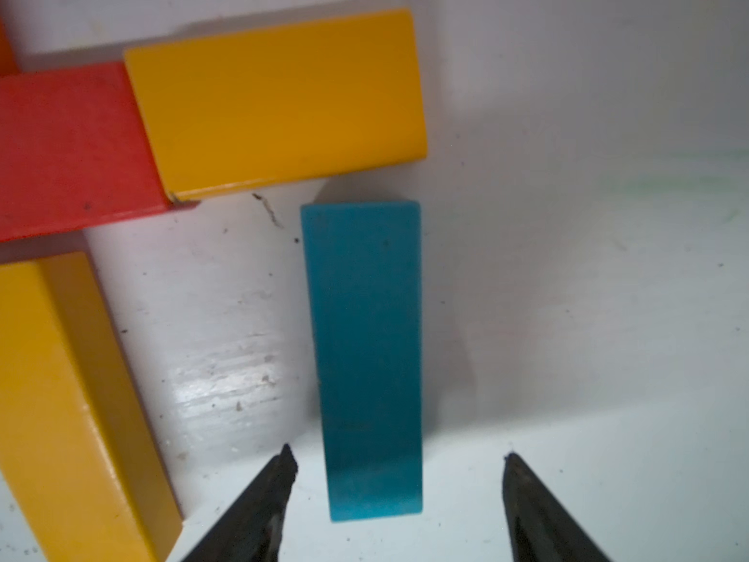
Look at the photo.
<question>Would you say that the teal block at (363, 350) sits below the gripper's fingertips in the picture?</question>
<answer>No.</answer>
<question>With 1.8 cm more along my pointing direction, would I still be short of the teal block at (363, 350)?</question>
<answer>No.</answer>
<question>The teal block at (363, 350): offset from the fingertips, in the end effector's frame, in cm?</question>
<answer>left: 0.8, up: 3.5 and forward: 0.8</answer>
